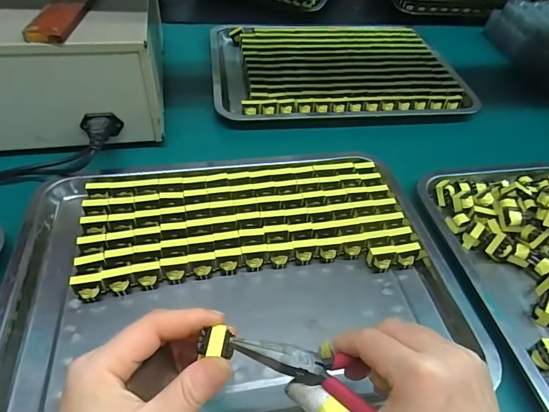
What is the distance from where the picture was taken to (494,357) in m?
0.313

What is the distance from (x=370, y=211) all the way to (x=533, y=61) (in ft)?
1.597

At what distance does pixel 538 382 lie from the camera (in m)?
0.302

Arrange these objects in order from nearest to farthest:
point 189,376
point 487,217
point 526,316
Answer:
point 189,376 → point 526,316 → point 487,217

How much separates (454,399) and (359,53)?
58.2 centimetres

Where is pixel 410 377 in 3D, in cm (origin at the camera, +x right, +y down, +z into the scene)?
(6.6, 8.3, 18.8)

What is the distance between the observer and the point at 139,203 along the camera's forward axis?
1.312ft

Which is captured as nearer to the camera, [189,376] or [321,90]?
[189,376]

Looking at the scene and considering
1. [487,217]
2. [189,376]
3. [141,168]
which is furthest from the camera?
[141,168]

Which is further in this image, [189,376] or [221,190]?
[221,190]

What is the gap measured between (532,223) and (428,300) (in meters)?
0.139

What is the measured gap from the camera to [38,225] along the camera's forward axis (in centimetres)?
38.0

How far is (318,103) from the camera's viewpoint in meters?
0.546

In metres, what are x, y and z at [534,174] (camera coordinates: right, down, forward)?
(0.335, -0.040, 0.500)

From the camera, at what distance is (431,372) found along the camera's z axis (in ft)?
0.609

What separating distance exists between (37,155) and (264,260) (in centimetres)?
30.1

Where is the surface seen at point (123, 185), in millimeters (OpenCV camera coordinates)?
(-162, -22, 416)

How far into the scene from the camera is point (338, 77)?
595 millimetres

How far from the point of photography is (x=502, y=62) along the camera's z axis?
0.721 meters

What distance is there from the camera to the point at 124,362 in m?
0.201

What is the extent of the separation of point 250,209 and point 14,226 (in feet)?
0.750

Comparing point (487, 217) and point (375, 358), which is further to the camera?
point (487, 217)

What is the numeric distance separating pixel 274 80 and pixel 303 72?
52 mm
